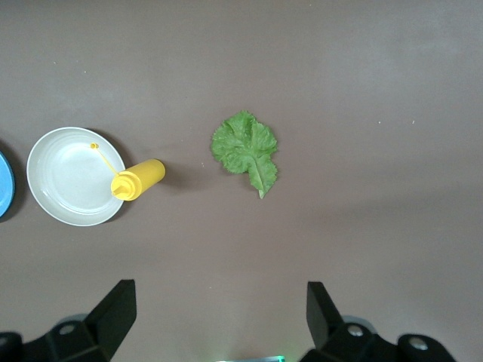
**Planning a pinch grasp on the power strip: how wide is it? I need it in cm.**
Power strip not visible.

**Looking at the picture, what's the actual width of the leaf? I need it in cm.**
~14.3 cm.

